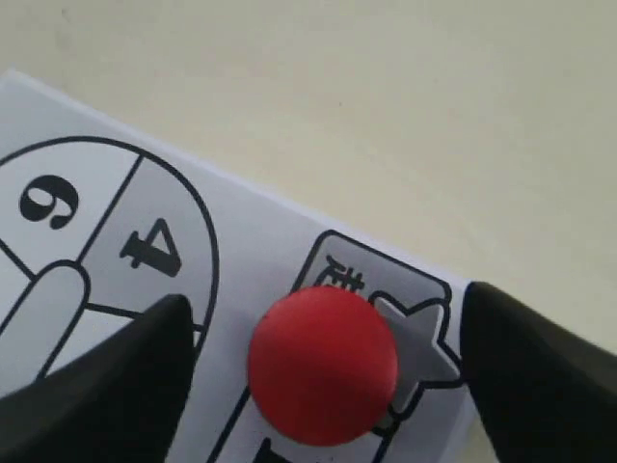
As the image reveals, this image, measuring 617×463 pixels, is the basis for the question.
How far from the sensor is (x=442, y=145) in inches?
6.92

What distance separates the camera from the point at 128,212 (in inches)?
7.05

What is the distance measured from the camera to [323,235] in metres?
0.170

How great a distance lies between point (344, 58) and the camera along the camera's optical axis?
0.622 feet

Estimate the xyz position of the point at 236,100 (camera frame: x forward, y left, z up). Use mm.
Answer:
(188, 28, 44)

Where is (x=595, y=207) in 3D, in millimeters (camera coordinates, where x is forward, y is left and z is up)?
(165, -99, 2)

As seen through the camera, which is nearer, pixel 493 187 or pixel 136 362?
pixel 136 362

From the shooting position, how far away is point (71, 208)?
182 mm

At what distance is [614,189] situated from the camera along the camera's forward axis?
16.6 centimetres

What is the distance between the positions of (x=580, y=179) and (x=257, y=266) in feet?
0.385

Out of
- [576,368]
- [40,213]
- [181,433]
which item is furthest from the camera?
[40,213]

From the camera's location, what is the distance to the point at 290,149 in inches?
7.11

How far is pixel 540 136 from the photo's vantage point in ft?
0.569

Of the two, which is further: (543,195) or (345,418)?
(543,195)

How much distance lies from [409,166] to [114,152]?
11.3cm

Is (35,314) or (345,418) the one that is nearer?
(345,418)

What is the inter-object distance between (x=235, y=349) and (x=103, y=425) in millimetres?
90

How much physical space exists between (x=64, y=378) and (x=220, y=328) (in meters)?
0.088

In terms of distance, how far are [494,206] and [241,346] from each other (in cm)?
10.0

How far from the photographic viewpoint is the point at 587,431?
0.222ft

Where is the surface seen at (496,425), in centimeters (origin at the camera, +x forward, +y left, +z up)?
(10.1, -4.0, -4.5)

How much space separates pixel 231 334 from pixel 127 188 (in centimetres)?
6.9

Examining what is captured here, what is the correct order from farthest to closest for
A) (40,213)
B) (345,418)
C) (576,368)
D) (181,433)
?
(40,213), (181,433), (345,418), (576,368)
